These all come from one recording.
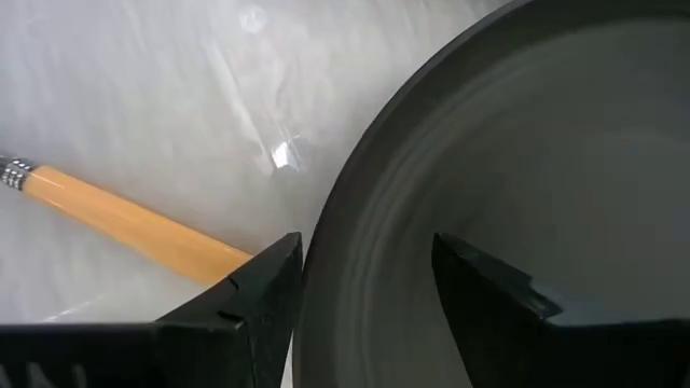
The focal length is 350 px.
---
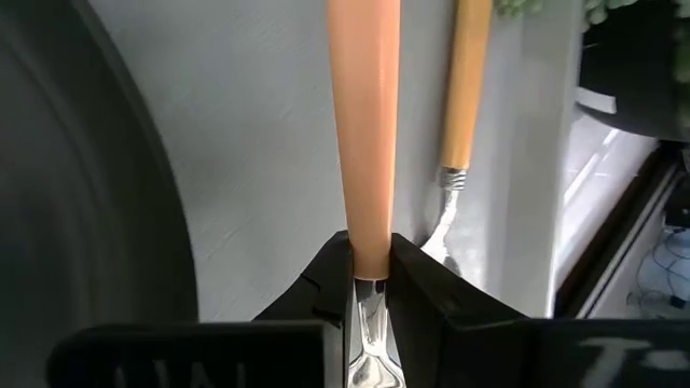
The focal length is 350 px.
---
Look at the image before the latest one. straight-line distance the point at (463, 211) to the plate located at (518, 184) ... 25 millimetres
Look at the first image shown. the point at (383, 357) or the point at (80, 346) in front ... the point at (80, 346)
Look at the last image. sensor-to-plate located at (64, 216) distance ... 92 millimetres
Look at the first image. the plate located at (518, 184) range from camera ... 139 millimetres
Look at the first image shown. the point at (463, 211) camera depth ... 139 millimetres
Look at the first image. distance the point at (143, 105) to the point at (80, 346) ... 129 millimetres
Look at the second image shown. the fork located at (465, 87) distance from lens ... 150 millimetres
